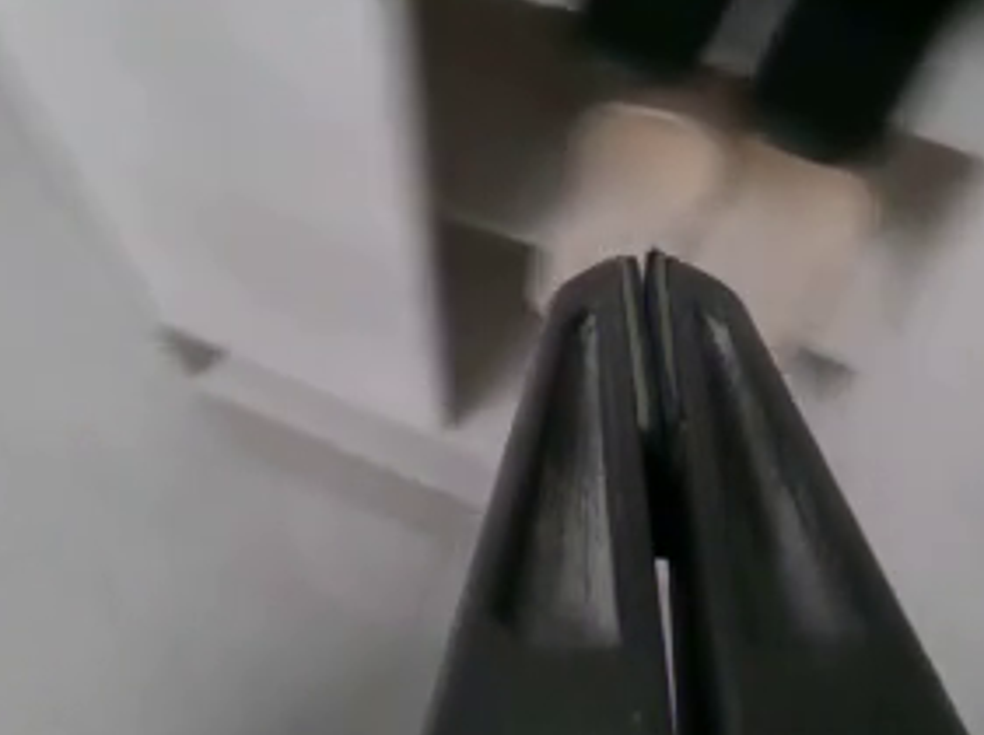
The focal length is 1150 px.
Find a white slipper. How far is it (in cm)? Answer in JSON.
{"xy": [649, 162], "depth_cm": 75.3}
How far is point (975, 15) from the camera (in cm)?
54.4
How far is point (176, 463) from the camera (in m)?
1.102
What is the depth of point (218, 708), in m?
1.033
